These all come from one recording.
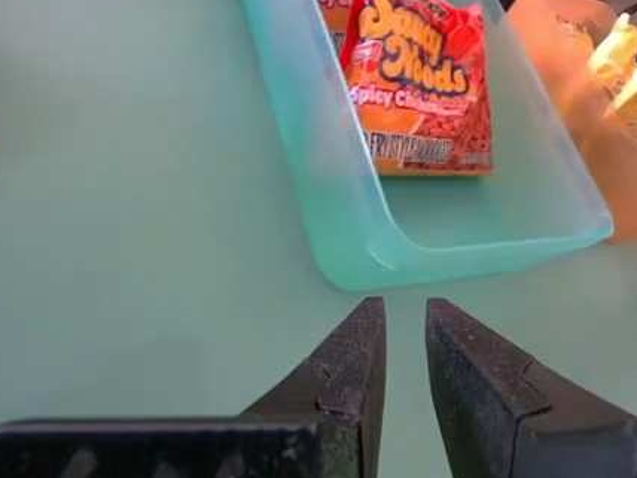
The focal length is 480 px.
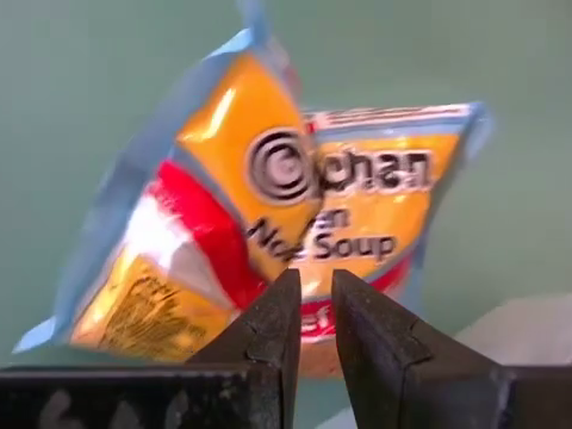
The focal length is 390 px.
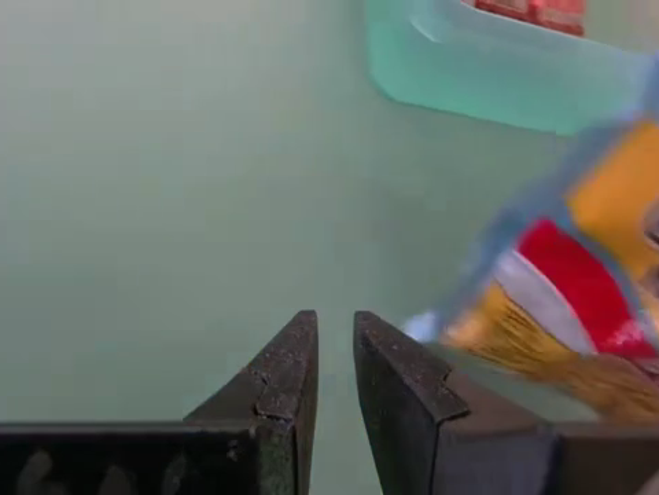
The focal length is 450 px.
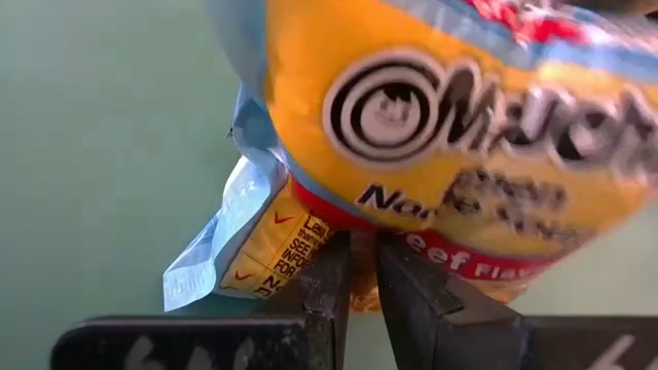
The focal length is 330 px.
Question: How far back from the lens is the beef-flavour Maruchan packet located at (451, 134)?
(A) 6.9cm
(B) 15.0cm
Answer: (A)

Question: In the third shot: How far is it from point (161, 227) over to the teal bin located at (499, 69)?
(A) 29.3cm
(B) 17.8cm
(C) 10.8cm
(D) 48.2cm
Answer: (B)

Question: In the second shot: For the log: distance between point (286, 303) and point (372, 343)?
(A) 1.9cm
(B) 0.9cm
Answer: (A)

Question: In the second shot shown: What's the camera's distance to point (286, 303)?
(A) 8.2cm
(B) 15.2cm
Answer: (A)

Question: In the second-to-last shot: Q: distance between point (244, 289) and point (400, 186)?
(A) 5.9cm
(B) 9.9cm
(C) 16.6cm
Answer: (B)

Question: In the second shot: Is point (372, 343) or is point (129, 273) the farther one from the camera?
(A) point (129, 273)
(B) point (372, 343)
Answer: (A)

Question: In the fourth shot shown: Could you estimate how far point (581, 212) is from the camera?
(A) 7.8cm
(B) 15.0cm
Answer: (A)

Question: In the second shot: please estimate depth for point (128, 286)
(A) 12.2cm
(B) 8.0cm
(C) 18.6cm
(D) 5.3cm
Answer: (A)

